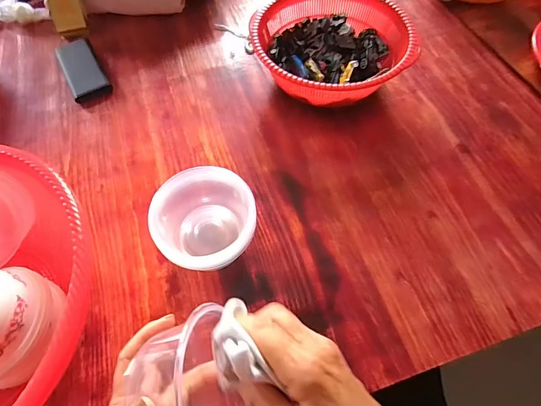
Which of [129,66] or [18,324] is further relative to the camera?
[129,66]

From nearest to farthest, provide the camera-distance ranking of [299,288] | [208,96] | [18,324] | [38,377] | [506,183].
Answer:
[38,377] → [18,324] → [299,288] → [506,183] → [208,96]

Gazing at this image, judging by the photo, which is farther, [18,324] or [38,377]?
[18,324]

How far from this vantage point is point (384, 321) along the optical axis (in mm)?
427

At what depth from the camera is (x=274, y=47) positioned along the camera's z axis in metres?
0.564

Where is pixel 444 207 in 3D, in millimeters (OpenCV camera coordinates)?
(226, 5, 491)

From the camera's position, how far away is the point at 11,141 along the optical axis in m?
0.545

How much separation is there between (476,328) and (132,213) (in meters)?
0.435

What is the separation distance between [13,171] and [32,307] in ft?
0.530

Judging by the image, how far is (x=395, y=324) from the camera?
426 millimetres

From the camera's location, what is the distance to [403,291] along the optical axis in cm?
44.1

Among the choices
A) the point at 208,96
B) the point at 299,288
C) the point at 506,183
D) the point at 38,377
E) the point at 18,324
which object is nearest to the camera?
the point at 38,377

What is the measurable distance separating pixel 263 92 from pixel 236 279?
12.36 inches

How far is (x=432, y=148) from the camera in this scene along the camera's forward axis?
21.08 inches

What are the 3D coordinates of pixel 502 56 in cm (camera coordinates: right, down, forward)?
(40.6, -25.9, 64.8)

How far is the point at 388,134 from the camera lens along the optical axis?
55.6 cm

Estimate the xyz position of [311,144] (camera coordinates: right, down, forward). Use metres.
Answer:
(0.061, -0.089, 0.549)

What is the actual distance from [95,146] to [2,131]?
16.2cm

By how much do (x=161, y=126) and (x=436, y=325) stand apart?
45.7 cm

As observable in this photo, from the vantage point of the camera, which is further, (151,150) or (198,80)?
(198,80)

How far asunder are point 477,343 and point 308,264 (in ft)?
0.647

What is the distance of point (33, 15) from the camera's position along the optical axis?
0.680m

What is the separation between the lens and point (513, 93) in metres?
0.579
